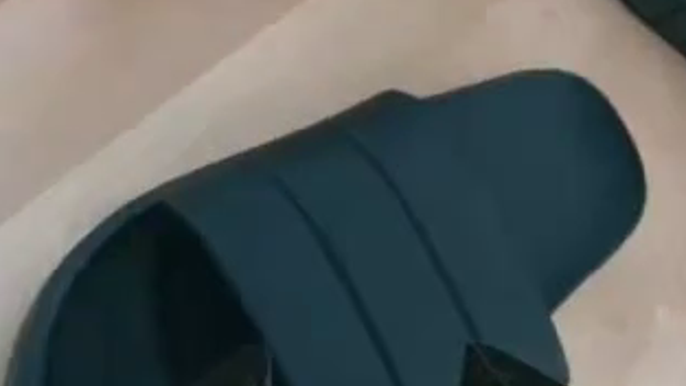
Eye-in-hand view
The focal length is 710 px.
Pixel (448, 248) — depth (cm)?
17.3
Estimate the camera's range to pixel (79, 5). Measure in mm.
200
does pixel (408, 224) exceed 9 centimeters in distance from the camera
Yes
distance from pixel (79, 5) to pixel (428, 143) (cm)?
10.6
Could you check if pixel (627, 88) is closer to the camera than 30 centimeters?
No
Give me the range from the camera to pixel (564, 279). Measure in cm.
24.4
